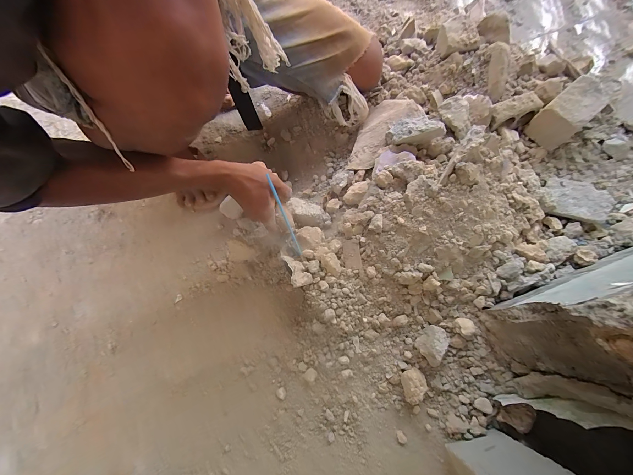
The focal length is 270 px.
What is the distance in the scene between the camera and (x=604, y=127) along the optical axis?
0.598 meters

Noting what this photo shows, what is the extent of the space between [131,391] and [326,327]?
35.8 centimetres

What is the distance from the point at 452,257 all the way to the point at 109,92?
17.53 inches

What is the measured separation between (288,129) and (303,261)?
37.2 centimetres

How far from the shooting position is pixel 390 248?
411 mm

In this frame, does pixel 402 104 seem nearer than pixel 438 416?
No

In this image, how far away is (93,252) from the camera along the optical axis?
0.553m

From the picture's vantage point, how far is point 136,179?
337mm

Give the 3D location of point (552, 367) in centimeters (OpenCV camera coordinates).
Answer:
(27.7, 15.3, 31.3)

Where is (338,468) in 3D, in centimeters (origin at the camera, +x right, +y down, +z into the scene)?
(3.4, 35.6, 41.2)

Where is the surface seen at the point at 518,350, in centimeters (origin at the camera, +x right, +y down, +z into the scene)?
(27.1, 15.1, 35.7)

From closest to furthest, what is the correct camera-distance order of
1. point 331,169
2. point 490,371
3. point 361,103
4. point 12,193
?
point 12,193
point 490,371
point 361,103
point 331,169

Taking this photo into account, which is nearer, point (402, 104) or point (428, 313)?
point (428, 313)

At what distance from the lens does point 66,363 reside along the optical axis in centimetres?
47.3

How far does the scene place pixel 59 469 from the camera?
41.4 cm

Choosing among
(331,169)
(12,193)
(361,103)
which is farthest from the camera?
(331,169)

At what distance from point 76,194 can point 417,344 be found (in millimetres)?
508

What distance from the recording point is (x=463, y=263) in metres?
0.423

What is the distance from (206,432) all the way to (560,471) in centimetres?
46.2

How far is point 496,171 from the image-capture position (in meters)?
0.441

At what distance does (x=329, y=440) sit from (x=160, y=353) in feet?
1.063

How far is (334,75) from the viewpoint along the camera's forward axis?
0.482 meters

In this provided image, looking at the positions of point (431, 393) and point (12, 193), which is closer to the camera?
point (12, 193)
